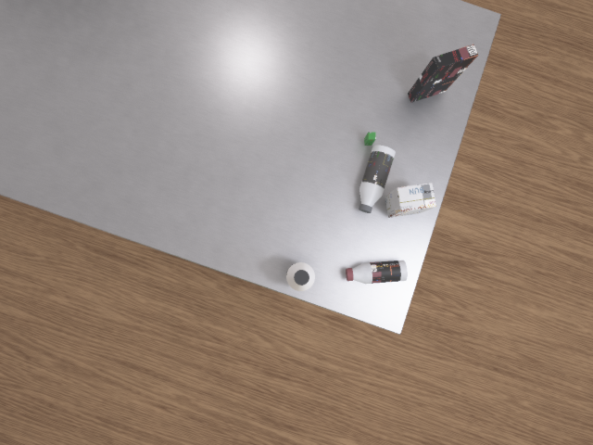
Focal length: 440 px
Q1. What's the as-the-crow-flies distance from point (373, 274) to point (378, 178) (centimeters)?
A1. Around 22cm.

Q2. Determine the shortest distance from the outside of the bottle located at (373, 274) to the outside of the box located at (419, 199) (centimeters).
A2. Around 10cm.

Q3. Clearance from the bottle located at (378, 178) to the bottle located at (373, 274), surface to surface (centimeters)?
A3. Around 11cm.

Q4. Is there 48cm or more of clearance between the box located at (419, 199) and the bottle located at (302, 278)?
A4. No.

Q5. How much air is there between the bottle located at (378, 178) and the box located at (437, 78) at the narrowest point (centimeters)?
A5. Around 14cm.

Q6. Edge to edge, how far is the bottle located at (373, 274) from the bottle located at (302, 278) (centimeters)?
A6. Around 8cm.

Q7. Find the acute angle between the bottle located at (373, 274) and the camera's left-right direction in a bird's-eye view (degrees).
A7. Around 4°.

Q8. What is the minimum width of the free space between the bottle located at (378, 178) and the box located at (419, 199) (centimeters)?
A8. Around 1cm.

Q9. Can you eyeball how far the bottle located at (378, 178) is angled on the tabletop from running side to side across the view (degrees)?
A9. Around 72°.

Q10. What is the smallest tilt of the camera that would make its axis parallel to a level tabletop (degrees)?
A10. Around 84°.

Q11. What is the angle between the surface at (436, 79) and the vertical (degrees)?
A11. Around 0°.

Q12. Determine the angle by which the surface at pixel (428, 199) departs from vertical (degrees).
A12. Around 90°.

